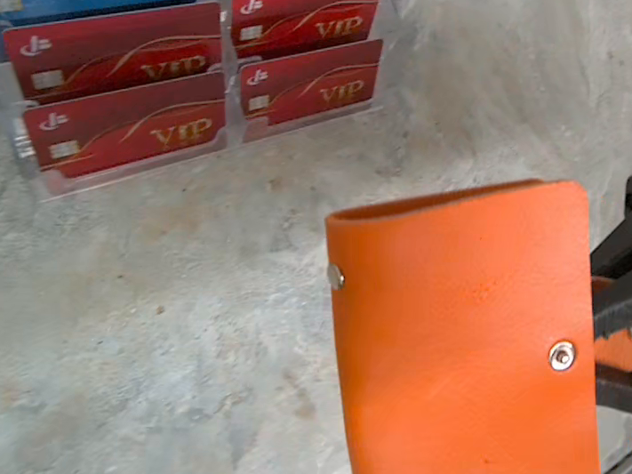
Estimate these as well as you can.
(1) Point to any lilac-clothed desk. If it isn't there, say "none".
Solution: none
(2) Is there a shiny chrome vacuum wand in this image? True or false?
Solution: False
(3) For my depth test, please say which of the snap stud at 560,356 and the point at 22,345 is the farther object. If it isn't there, say "none".
Solution: The point at 22,345
